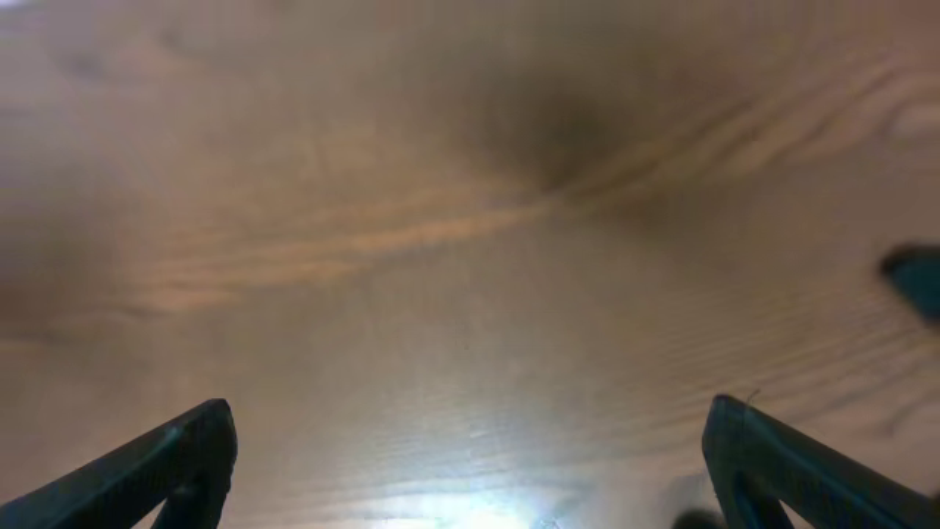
What lateral correction lines the TCP up with the dark scrap at column 917, row 279?
A. right by 10.7 in
B. left by 10.7 in
Answer:
A. right by 10.7 in
In the direction the gripper is pointing, how far off is the dark scrap at column 917, row 279?
A. 7.3 in
B. 11.9 in
Answer:
A. 7.3 in
